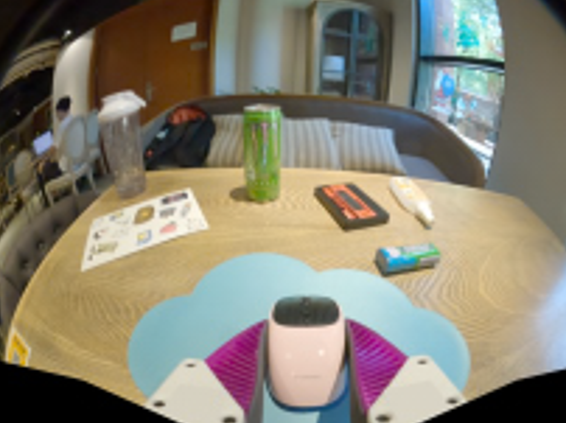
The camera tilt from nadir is 59 degrees.
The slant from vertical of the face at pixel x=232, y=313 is 89 degrees.
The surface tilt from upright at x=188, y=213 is 90 degrees.
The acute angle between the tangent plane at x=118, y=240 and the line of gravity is 89 degrees.
